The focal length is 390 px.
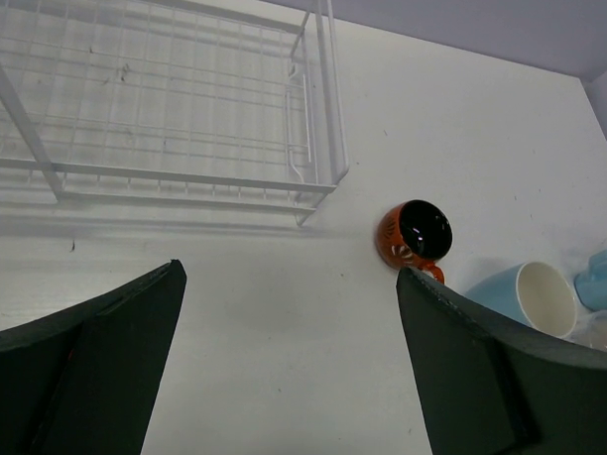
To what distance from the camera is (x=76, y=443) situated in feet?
0.271

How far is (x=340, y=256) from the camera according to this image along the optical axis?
45.7cm

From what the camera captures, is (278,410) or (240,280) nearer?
(278,410)

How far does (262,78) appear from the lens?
516mm

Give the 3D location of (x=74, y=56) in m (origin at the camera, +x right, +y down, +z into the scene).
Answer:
(-0.262, -0.196, 0.440)

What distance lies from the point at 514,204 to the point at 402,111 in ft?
0.732

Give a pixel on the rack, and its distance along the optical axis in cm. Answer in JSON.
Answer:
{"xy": [187, 174], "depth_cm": 30.5}

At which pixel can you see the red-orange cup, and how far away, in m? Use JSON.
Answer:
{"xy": [416, 233], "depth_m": 0.480}

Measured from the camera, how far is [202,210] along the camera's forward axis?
423 millimetres

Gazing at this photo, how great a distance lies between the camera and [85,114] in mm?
419

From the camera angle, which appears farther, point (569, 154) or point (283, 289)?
point (569, 154)

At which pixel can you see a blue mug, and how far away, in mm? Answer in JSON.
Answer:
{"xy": [529, 298], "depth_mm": 447}

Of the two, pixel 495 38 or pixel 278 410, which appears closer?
pixel 278 410

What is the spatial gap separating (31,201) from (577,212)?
760 millimetres

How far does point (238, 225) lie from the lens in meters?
0.429

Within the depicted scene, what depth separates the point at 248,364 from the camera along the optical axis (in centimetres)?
37.9

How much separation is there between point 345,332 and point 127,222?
256mm

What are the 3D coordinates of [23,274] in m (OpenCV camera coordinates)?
(-0.251, 0.042, 0.345)

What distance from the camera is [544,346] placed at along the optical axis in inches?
2.95

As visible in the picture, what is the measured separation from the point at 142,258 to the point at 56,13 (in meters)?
0.318
